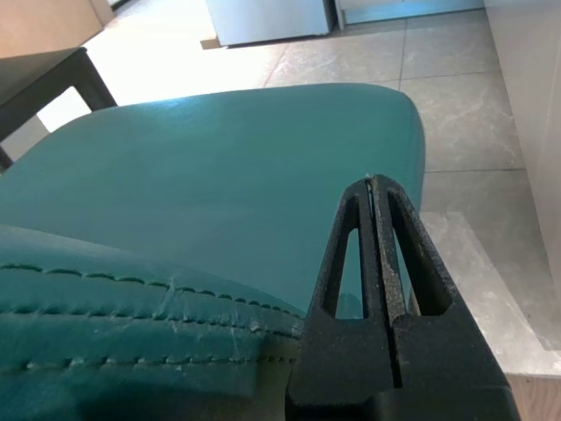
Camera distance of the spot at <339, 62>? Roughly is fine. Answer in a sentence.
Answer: The spot at <339, 62> sits about 1.9 m away.
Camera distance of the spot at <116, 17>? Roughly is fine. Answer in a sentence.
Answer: The spot at <116, 17> sits about 3.2 m away.
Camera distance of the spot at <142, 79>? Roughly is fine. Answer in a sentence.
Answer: The spot at <142, 79> sits about 2.3 m away.
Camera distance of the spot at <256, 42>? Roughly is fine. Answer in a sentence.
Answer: The spot at <256, 42> sits about 2.3 m away.
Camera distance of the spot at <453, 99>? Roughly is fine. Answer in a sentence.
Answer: The spot at <453, 99> sits about 1.4 m away.
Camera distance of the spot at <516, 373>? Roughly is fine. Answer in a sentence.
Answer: The spot at <516, 373> sits about 0.7 m away.
